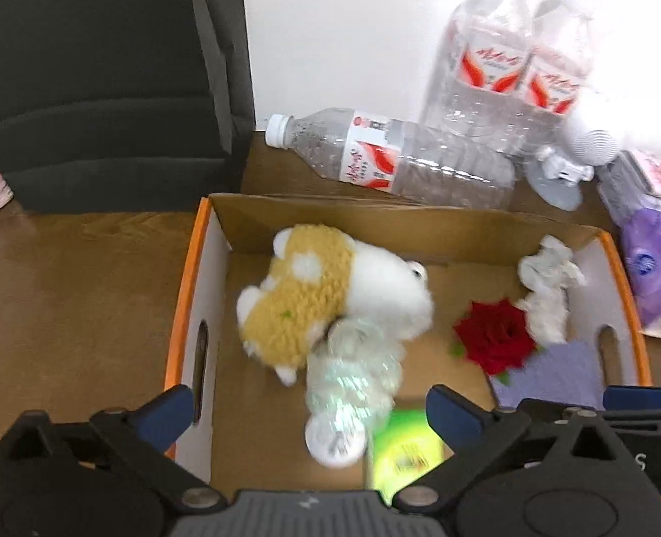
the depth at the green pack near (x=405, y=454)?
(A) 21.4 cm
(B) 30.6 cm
A
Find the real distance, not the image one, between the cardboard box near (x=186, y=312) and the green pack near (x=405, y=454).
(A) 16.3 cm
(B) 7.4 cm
A
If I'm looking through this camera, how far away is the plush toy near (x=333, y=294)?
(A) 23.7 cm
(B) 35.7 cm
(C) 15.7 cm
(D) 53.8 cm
A
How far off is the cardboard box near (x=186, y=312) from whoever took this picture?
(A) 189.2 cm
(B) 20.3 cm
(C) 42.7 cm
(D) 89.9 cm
B
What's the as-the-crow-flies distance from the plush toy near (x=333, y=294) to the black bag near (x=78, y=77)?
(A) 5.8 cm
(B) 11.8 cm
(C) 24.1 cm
C
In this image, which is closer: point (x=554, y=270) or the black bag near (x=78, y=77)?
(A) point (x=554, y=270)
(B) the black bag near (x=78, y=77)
B
